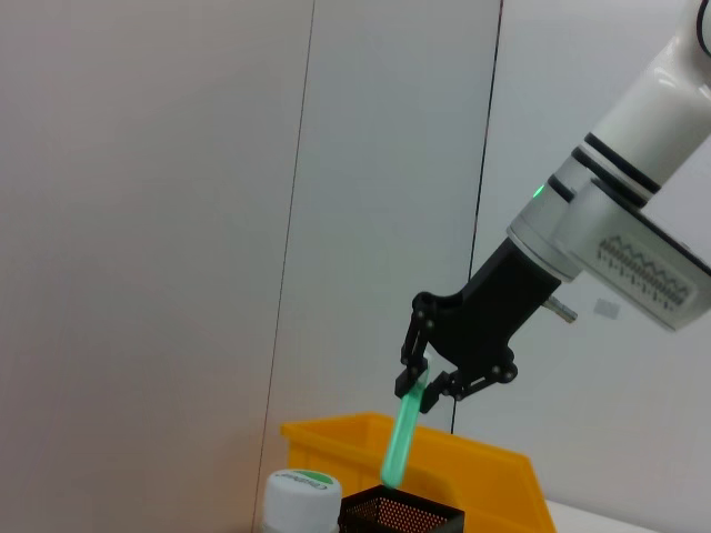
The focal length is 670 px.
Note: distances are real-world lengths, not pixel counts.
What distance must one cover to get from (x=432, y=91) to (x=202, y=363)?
48.6 centimetres

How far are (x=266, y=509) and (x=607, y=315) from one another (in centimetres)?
74.4

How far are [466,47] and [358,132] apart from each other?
28.4 centimetres

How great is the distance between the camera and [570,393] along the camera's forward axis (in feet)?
3.042

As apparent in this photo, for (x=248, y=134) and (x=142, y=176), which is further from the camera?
(x=248, y=134)

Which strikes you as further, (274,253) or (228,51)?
(274,253)

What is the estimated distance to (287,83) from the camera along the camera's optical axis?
65.6cm

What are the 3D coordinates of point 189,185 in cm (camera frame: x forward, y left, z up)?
(56.9, 13.3, 7.0)

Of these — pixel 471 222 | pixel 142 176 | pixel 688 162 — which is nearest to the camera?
pixel 142 176

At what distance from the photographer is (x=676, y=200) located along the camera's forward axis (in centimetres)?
88.0

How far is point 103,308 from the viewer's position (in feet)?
1.685

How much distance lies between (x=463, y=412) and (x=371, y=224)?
0.367 meters

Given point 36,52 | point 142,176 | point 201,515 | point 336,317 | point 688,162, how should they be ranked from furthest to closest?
point 688,162
point 336,317
point 201,515
point 142,176
point 36,52

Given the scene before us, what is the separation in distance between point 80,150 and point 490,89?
2.284 feet

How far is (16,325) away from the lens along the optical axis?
1.512ft

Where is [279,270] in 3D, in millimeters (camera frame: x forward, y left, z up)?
(671, 68, -1)

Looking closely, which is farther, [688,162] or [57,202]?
[688,162]

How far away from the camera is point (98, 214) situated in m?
0.503

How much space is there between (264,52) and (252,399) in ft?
1.074

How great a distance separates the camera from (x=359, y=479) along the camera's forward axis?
1.874 feet

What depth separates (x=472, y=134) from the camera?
98.6 centimetres

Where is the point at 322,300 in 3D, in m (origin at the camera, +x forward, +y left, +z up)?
(0.731, 0.027, -0.034)

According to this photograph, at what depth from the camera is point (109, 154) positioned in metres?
0.505
